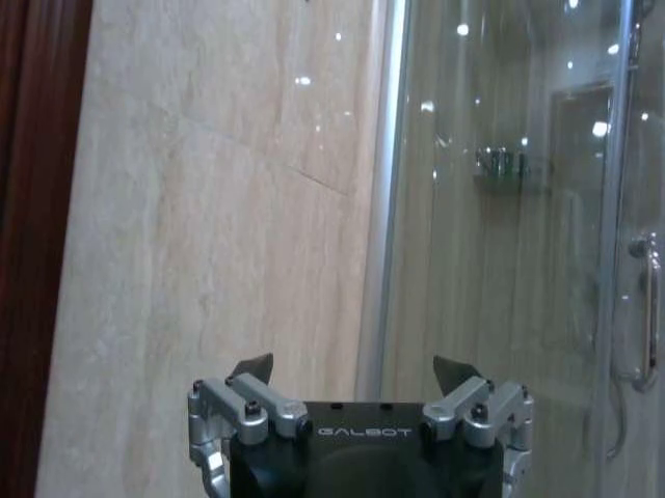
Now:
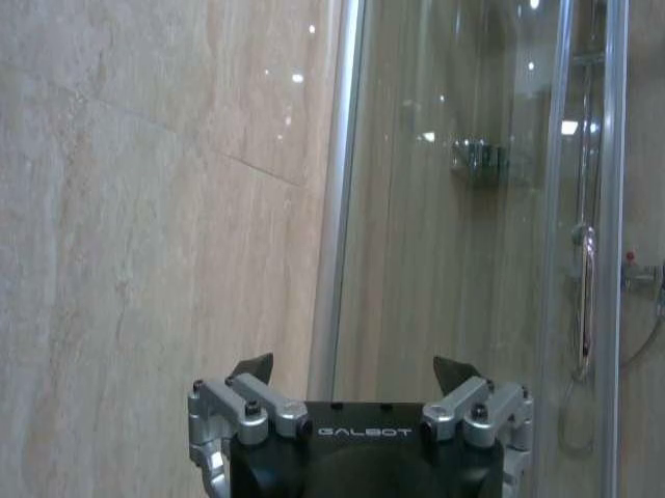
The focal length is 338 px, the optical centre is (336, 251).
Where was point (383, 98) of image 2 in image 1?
[429, 110]
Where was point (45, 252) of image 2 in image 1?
[142, 268]
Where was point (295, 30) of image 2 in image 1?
[348, 44]
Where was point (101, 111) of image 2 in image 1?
[189, 129]
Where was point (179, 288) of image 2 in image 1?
[250, 300]
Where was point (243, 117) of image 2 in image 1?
[304, 131]
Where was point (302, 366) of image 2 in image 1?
[351, 373]
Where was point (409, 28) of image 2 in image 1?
[455, 42]
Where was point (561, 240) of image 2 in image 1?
[620, 253]
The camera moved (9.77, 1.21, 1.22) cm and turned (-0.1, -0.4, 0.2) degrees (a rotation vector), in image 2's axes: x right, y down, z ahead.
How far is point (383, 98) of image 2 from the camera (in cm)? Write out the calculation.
In image 1: (429, 110)
Lens distortion: small, but non-square pixels can throw off triangulation
Depth ≈ 66.4 cm
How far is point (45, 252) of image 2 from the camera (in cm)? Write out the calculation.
In image 1: (142, 268)
Lens distortion: small
Without the rotation = (142, 268) rotated by (0.1, 0.4, -0.2) degrees = (145, 268)
Disparity in x = 145 - 45 = 100 px
Pixels from centre = 145 - 336 = -191 px
Depth = (focal length * move right - pixels from centre * move ahead) / disparity = (338 * 9.77 - (-191) * 1.22) / 100 = (3302.26 - (-233.02)) / 100 = 3535.28 / 100 = 35.4 cm
